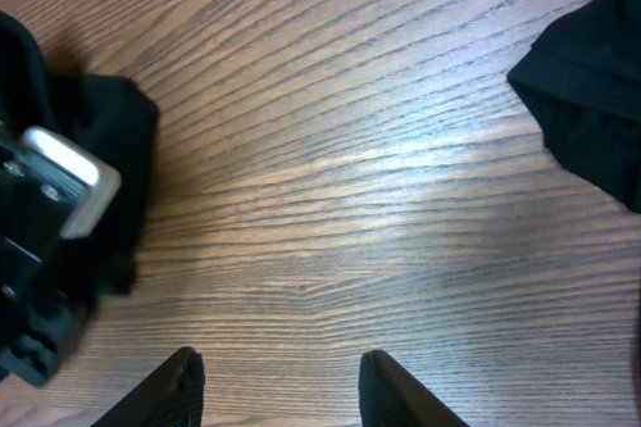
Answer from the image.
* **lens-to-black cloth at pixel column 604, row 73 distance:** 16.7 cm.
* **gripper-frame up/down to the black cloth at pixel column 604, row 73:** 5.5 cm up.
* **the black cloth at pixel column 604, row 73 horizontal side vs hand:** Right.
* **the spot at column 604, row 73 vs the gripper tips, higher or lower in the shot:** Higher.
